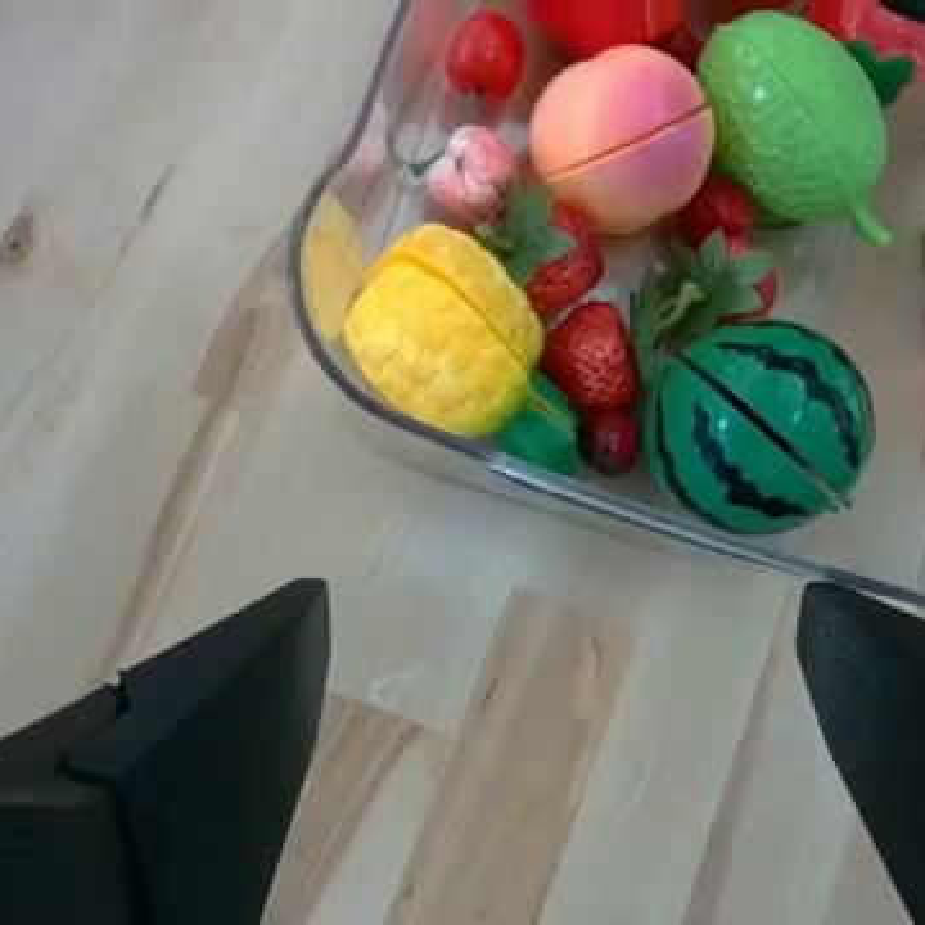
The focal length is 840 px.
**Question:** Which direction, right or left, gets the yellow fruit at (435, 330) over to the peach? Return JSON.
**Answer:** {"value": "right"}

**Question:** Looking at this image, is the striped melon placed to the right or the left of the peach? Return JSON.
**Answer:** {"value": "right"}

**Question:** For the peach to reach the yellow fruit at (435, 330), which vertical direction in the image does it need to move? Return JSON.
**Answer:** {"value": "down"}

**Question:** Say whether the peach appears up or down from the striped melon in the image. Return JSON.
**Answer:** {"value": "up"}

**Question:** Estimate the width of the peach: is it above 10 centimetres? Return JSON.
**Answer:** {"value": false}

